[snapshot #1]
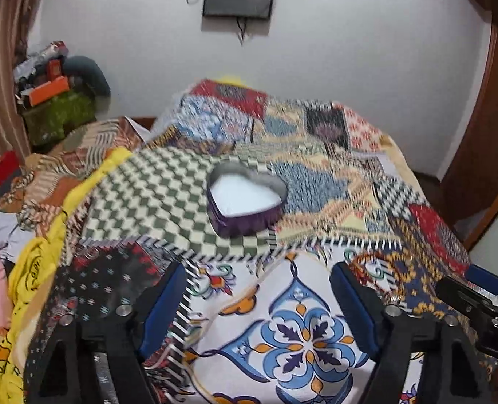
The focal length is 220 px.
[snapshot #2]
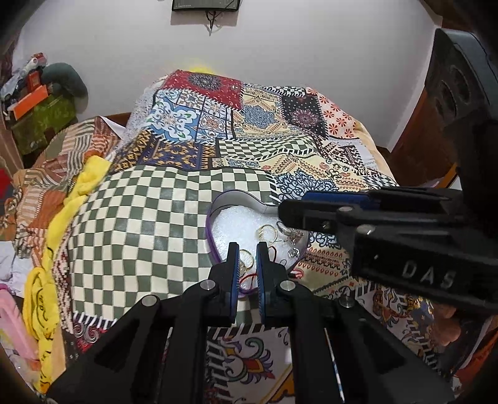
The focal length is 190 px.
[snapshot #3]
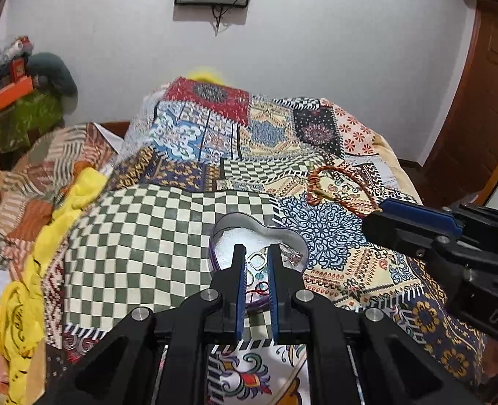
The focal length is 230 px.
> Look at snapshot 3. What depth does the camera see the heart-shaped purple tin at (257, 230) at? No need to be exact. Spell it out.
Twenty-four centimetres
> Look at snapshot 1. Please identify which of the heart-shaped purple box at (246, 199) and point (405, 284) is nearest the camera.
Point (405, 284)
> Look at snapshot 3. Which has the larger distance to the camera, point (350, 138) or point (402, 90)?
Point (402, 90)
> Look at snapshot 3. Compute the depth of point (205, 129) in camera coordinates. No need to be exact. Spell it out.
Forty-nine centimetres
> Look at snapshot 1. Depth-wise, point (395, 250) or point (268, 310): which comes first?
Point (268, 310)
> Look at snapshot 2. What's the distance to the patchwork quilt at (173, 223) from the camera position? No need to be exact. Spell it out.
Nineteen centimetres
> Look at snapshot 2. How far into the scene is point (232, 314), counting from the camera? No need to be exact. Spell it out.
Seven centimetres
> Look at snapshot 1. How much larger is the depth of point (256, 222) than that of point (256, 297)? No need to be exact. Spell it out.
Eight centimetres
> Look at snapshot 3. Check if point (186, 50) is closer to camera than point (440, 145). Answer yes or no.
Yes
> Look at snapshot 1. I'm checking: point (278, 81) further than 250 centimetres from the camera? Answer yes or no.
No
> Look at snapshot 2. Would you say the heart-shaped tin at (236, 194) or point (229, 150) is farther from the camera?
Point (229, 150)
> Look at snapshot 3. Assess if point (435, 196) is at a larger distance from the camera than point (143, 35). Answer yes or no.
Yes
